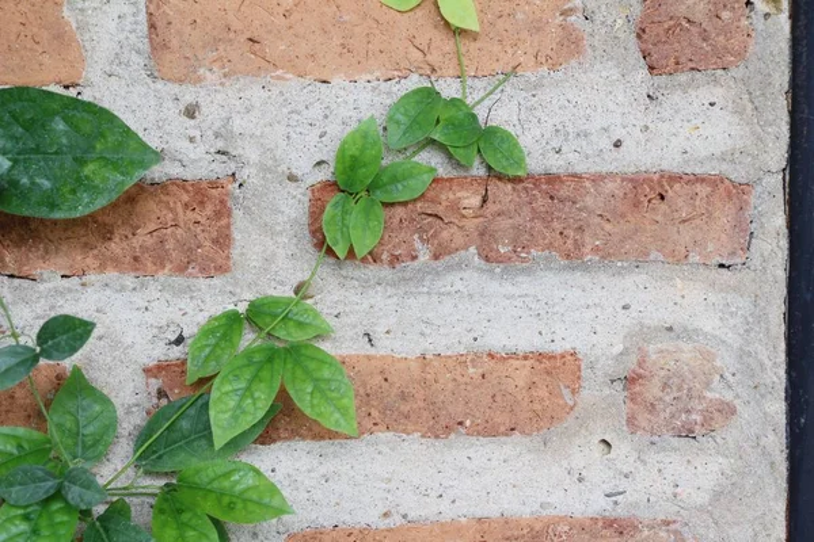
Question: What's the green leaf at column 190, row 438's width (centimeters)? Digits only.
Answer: 3.1

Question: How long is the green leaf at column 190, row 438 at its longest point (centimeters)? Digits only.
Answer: 6.9

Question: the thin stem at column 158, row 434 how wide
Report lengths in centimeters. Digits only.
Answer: 0.2

